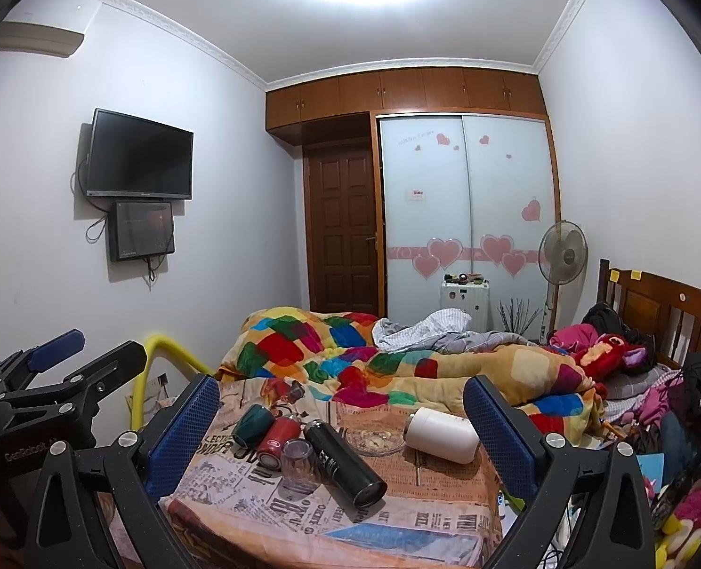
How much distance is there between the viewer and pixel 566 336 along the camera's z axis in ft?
3.865

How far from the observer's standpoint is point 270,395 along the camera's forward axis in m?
0.810

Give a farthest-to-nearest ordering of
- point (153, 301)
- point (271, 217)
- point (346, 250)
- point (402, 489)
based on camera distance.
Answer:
point (346, 250), point (271, 217), point (153, 301), point (402, 489)

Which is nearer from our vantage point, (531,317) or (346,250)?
(531,317)

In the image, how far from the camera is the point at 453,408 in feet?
2.454

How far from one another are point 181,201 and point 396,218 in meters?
1.613

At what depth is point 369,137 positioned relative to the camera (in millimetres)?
2778

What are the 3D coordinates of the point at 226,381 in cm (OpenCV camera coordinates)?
(-48.1, 37.5, 101.4)

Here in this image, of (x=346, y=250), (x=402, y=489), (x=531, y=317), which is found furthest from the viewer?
(x=346, y=250)

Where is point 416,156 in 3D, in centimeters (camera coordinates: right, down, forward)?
(54.5, -104.2, 217.5)

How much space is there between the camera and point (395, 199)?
2.290m

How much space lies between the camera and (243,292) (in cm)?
220.5

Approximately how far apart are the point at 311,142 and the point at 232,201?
54.10 inches

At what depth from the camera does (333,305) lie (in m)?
3.235

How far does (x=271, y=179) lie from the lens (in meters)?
2.587

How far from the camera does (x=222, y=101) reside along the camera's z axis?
5.730 ft

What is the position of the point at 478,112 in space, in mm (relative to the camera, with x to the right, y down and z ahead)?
(1055, -1420, 1920)

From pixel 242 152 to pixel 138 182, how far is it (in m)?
1.154

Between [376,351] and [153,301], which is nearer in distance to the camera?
[376,351]

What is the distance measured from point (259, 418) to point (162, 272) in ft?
4.156

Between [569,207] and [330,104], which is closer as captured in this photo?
[569,207]

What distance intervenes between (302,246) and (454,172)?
1813mm

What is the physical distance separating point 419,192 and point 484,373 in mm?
1753
